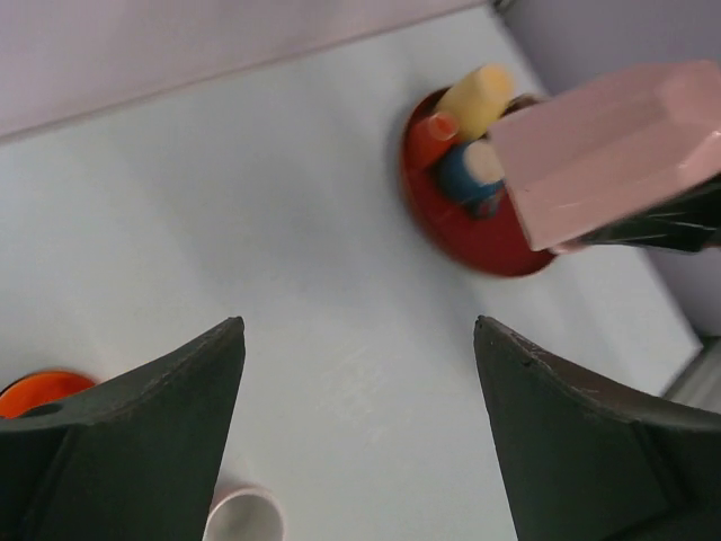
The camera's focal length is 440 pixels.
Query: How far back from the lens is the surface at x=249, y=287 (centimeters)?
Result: Its depth is about 49.3 centimeters.
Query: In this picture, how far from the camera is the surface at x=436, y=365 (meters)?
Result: Estimated at 0.557 meters.
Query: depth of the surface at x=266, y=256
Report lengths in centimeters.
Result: Looks like 50.9 centimeters.
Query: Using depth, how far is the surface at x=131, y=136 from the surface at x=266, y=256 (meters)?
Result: I get 0.198 meters.
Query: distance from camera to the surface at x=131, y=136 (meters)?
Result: The camera is 0.484 meters from the surface at x=131, y=136.
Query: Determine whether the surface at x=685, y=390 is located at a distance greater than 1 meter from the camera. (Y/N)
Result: N.
